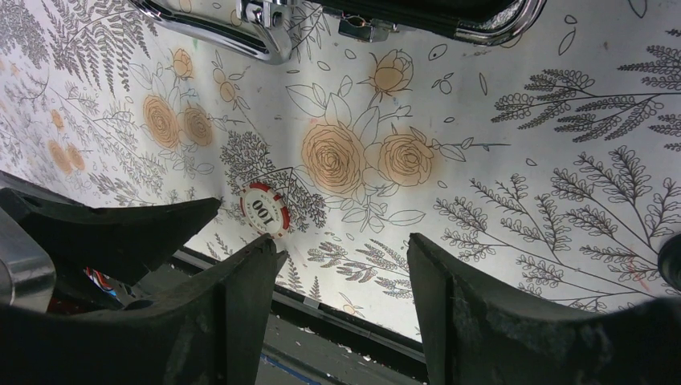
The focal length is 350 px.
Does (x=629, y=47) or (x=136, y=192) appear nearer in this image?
(x=629, y=47)

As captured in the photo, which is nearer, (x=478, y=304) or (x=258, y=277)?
(x=478, y=304)

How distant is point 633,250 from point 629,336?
12.1cm

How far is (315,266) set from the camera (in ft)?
0.751

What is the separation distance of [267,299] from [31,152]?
0.461 m

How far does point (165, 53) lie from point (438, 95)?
0.579ft

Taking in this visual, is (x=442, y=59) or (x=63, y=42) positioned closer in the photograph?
(x=442, y=59)

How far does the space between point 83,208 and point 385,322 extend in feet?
0.593

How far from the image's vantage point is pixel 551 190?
13.6cm

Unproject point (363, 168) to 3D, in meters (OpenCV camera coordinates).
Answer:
(0.010, -0.015, 0.178)

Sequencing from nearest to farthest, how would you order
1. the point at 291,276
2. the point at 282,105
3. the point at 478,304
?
the point at 478,304
the point at 282,105
the point at 291,276

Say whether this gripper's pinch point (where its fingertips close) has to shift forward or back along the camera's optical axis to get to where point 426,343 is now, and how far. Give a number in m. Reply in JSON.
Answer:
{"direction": "back", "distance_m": 0.036}

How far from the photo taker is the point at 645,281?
0.132 meters

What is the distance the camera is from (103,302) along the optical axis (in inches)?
6.45

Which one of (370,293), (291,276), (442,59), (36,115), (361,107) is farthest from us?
(36,115)

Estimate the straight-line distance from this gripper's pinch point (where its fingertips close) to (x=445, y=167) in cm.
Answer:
5.6

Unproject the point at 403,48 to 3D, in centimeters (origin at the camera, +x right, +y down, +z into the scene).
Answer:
(2.5, -6.1, 14.3)

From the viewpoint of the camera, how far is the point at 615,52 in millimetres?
110

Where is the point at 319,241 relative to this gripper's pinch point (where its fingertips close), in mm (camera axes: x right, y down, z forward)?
(-14, 9, 67)

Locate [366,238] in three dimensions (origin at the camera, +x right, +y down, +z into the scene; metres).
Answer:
(0.013, 0.024, 0.196)

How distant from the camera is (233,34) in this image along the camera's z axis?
175 mm

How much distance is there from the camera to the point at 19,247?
0.448 feet

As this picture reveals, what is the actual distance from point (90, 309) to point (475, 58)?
0.632 ft

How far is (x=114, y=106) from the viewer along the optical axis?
0.904 ft

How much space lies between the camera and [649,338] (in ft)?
0.116

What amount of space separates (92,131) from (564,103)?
36.2 cm

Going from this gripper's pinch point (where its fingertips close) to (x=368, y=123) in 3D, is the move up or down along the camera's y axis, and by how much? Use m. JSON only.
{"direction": "up", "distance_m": 0.053}
